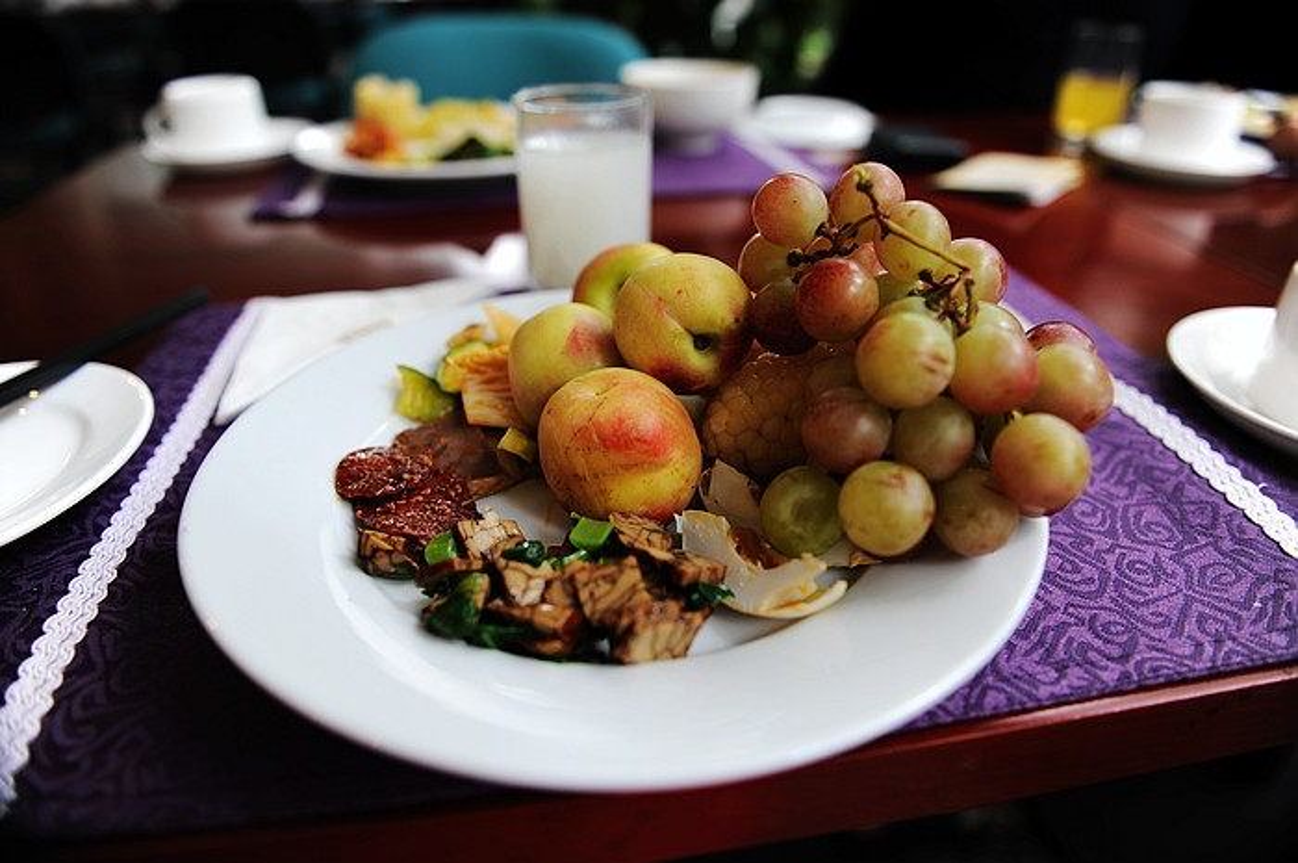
Operator: I need to know which of the bunch of grapes and the purple placemat near [503, 192] is farther from the camera.
Robot: purple placemat
Operator: What depth would a depth sensor at the camera report for the stir-fried mushroom in mm? Roughly is fine.
Robot: 264
Operator: I want to know how far the purple placemat near [503, 192] is from the stir-fried mushroom near [581, 592]. (Unit: mm) Roughly is fine.
Robot: 470
Operator: Are the camera and the food on plate near [737, 429] separated by more than 200 mm?
Robot: yes
